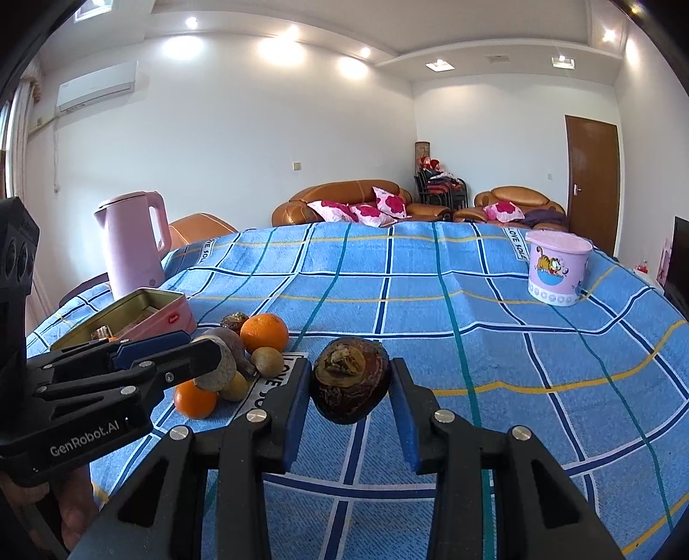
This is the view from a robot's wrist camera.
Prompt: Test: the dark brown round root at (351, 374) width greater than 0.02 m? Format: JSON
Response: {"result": true}

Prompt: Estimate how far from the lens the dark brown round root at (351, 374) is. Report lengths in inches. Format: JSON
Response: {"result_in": 4.1}

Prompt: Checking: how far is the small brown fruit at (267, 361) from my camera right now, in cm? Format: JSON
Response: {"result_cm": 20.7}

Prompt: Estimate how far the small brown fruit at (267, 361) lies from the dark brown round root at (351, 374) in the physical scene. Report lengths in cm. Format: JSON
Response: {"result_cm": 12.5}

